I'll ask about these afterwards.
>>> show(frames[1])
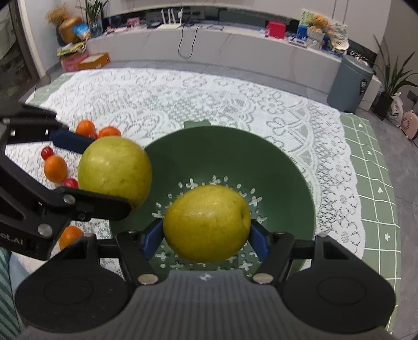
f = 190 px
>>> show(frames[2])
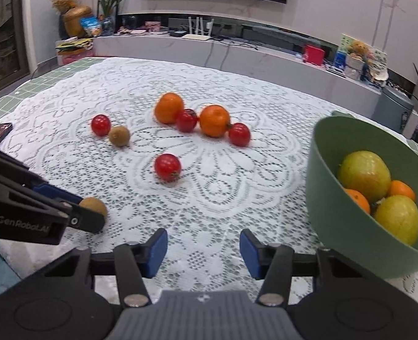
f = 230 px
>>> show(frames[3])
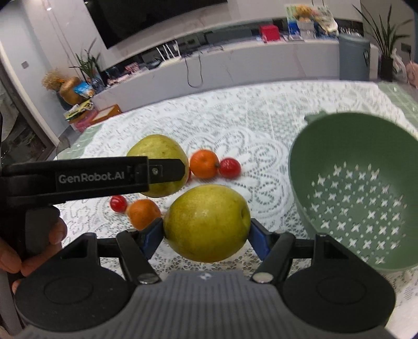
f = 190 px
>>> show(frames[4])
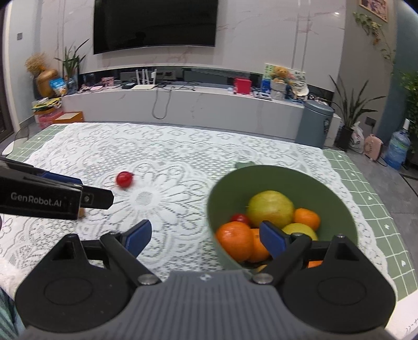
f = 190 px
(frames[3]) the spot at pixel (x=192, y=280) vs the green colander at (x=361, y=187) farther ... the green colander at (x=361, y=187)
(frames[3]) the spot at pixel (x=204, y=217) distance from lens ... 4.4 inches
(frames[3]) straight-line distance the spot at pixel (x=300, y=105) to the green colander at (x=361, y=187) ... 8.9 inches
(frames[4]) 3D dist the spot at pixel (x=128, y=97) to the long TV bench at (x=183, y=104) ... 19.9 inches
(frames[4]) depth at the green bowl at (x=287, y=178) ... 11.1 inches
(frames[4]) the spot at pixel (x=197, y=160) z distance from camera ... 17.2 inches
